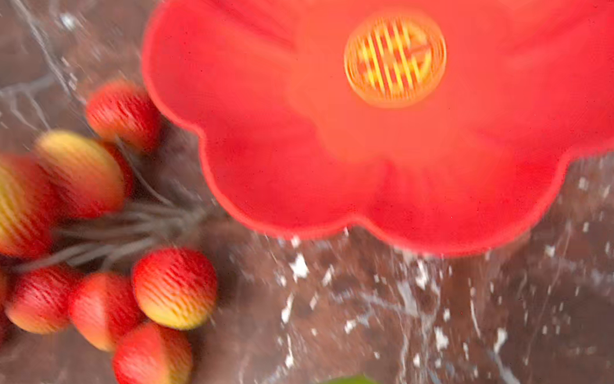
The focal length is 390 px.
Tell me how far into the scene the point at (489, 337) sits, measured from the camera.
6.9 inches
What's the camera's distance to the point at (328, 231)?
6.4 inches
Compute the depth of the point at (343, 92) in camera coordinates.
9.6 inches
I need to know if the point at (135, 212) is closer than 11 inches to the camera.
yes
How far is the point at (580, 171) from where the picture was taken?
7.6 inches
